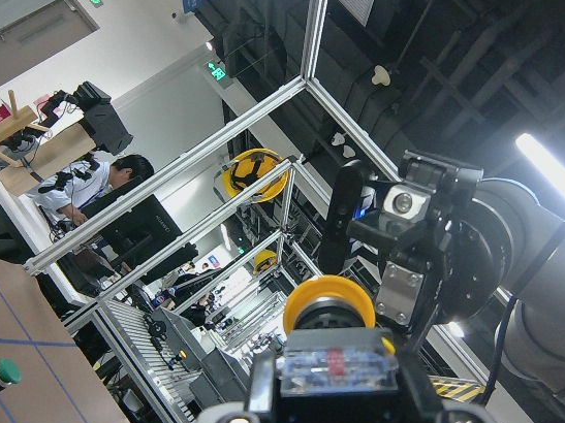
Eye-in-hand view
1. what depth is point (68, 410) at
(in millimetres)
881
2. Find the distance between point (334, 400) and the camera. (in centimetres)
14.2
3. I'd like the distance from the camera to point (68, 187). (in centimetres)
248.1
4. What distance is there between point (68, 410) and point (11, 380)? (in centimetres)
30.9
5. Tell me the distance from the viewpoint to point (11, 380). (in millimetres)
612
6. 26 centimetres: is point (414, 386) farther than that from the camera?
no
